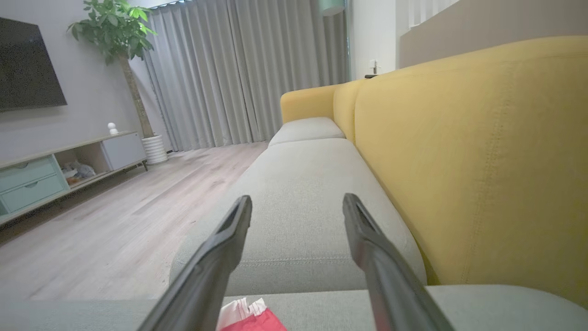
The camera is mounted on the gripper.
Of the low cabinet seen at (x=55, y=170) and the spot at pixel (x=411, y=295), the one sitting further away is the low cabinet seen at (x=55, y=170).
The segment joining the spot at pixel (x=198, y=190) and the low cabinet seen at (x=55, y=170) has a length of 117cm.
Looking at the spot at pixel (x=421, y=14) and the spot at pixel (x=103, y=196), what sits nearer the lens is the spot at pixel (x=421, y=14).
